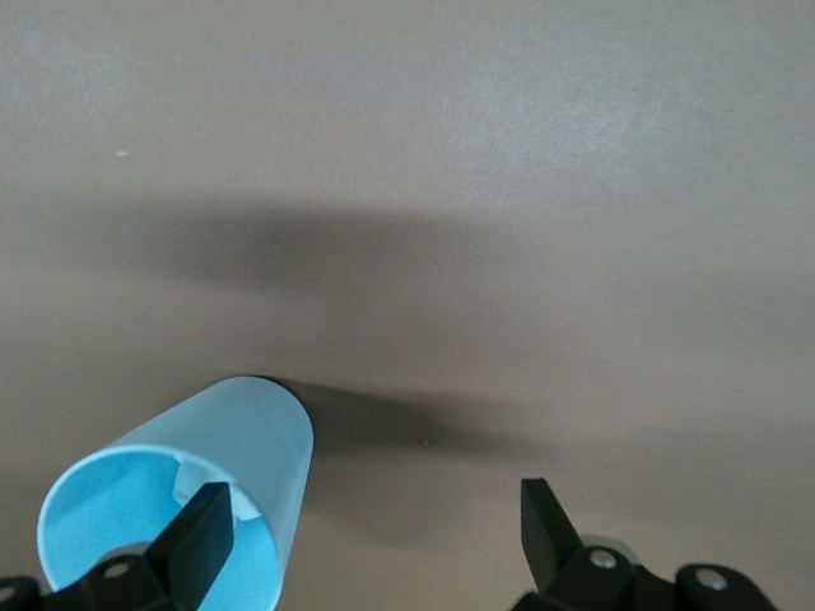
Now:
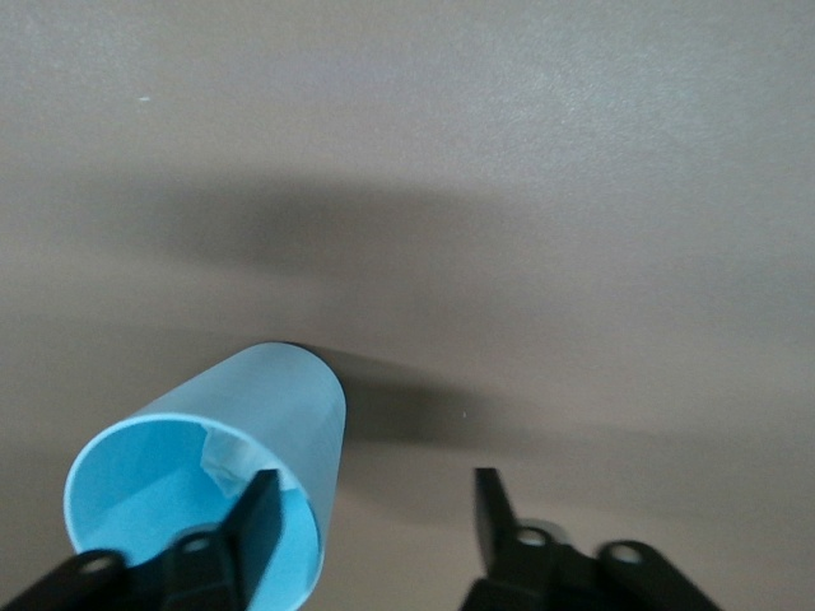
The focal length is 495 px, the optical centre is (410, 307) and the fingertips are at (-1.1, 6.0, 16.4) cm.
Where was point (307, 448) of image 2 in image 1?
[272, 479]
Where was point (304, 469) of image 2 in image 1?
[268, 499]
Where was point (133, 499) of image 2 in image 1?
[105, 530]
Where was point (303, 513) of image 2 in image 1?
[265, 542]
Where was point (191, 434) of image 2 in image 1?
[164, 466]
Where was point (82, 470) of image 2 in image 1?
[54, 503]
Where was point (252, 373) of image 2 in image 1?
[222, 406]
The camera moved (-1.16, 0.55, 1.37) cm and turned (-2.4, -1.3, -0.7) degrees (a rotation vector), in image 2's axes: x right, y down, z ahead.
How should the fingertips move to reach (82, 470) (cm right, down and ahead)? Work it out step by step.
In image 1: (54, 503)
Lens distortion: small
Corrected for the turn = (54, 503) rotated by (2.4, 1.3, 0.7) degrees = (74, 472)
Shift in x = 74 - 82 = -8 px, too small to triangulate
Estimated depth ~ 14.4 cm
Right of the camera ~ -9.7 cm
Down from the camera ~ 4.8 cm
Offset = (right, down, depth) - fingertips = (-9.7, 4.8, 14.4) - (-1.1, 6.0, 16.4) = (-8.6, -1.2, -2.0) cm
Would the fingertips close on that exact spot? no
